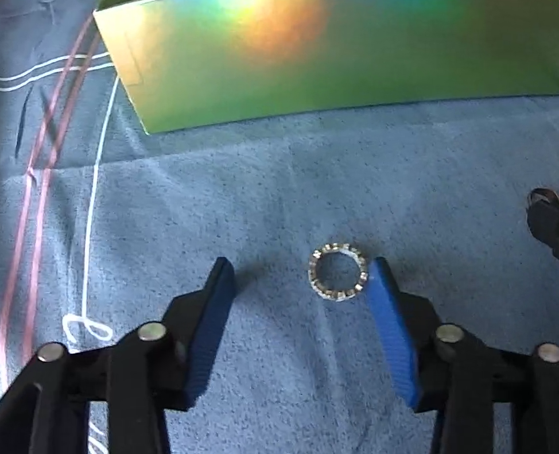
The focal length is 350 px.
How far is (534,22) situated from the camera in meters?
0.113

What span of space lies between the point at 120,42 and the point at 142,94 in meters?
0.029

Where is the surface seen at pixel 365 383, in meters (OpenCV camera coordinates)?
(0.029, 0.056, 0.114)

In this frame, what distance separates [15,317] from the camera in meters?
0.124

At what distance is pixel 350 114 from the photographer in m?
0.163

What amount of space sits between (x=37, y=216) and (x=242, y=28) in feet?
0.435

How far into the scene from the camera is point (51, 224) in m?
0.145

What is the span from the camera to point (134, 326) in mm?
126

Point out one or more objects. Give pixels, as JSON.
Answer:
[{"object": "sparkly studded ring", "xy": [336, 272]}]

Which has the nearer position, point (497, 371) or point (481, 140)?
point (497, 371)

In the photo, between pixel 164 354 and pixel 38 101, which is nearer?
pixel 164 354

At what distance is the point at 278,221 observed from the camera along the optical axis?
0.142 metres

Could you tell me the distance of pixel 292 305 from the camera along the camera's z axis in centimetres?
12.8

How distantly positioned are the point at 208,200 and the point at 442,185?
103mm

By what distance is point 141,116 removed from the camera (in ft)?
0.488

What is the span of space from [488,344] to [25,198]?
225mm

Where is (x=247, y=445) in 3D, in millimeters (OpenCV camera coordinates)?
(-12, 77, 106)

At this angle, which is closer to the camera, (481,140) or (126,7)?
(126,7)
